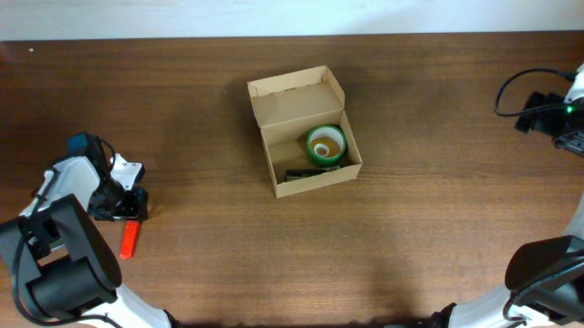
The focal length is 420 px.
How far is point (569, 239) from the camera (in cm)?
42.4
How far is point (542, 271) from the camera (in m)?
0.45
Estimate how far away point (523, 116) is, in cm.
67.8
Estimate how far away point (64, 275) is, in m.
0.47
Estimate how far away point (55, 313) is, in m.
0.48
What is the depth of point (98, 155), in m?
0.70
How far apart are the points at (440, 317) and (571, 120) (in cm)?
37.5
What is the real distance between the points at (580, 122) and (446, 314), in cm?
37.1
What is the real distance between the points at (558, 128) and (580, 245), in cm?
28.4
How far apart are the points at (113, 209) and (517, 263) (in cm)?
68.3
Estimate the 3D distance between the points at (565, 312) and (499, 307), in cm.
8.6
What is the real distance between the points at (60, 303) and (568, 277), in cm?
55.8
